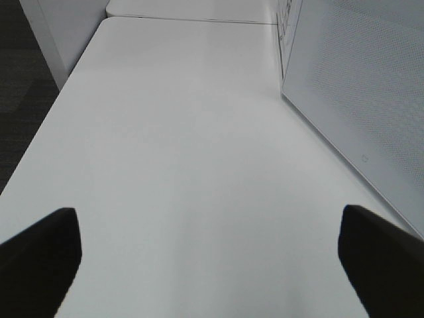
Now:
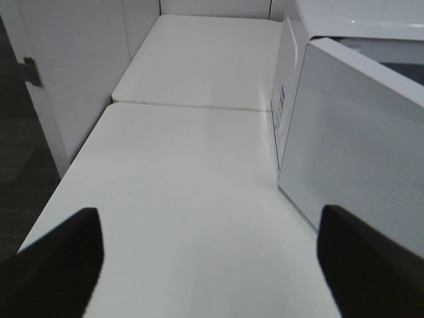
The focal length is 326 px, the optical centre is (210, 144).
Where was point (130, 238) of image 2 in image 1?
[133, 144]
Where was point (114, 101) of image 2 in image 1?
[109, 15]
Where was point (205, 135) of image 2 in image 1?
[206, 48]
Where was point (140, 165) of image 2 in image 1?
[140, 78]
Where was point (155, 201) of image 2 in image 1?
[156, 112]
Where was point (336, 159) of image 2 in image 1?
[344, 55]
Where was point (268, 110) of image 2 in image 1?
[273, 23]
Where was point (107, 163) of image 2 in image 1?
[106, 77]
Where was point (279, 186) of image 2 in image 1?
[283, 95]
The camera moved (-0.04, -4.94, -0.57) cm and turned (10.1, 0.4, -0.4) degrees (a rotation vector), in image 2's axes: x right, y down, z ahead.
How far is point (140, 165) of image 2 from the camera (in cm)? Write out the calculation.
In image 1: (140, 78)
Lens distortion: small
Corrected for the turn = (140, 78) rotated by (-10.1, -0.4, 0.4) degrees = (139, 136)
Disparity in y = 136 - 165 = -29 px
Pixels from centre = 136 - 144 = -8 px
Depth = (focal length · move down - pixels from centre · move ahead) / disparity = (326 · (-4.94) - (-8) · (-0.57)) / (-29) = (-1610.44 - 4.56) / (-29) = -1615 / (-29) = 55.7 cm
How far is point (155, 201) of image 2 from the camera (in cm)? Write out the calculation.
In image 1: (156, 112)
Lens distortion: small
Corrected for the turn = (156, 112) rotated by (-10.1, -0.4, 0.4) degrees = (154, 169)
Disparity in y = 169 - 201 = -32 px
Pixels from centre = 169 - 144 = 25 px
Depth = (focal length · move down - pixels from centre · move ahead) / disparity = (326 · (-4.94) - 25 · (-0.57)) / (-32) = (-1610.44 - (-14.25)) / (-32) = -1596.19 / (-32) = 49.9 cm
